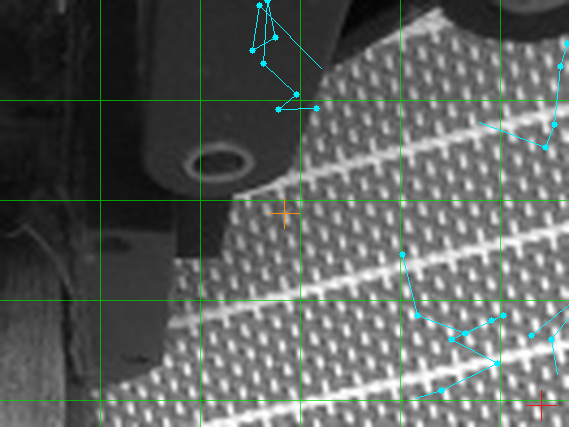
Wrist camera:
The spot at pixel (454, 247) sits 11.2 centimeters from the camera.
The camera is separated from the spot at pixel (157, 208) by 7.3 centimeters.
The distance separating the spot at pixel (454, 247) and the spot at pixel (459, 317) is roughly 0.8 centimeters.
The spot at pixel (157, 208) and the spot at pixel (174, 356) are 3.9 centimeters apart.
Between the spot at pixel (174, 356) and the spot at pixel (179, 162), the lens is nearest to the spot at pixel (179, 162).
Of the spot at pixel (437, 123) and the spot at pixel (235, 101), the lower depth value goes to the spot at pixel (235, 101).
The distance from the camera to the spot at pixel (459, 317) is 11.2 centimeters.
